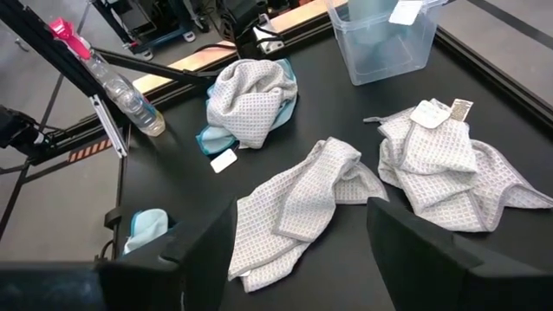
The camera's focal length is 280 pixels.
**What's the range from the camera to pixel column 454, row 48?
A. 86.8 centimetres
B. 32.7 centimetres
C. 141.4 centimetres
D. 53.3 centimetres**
D. 53.3 centimetres

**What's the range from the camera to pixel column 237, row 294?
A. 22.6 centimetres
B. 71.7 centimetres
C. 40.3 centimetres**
C. 40.3 centimetres

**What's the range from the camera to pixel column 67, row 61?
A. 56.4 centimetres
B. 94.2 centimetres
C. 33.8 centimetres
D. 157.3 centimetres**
A. 56.4 centimetres

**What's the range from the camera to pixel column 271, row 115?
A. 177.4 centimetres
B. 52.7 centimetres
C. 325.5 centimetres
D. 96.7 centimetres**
B. 52.7 centimetres

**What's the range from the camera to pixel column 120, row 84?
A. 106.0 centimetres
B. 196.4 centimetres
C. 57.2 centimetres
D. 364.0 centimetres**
C. 57.2 centimetres

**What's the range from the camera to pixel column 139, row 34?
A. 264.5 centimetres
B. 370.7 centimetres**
A. 264.5 centimetres

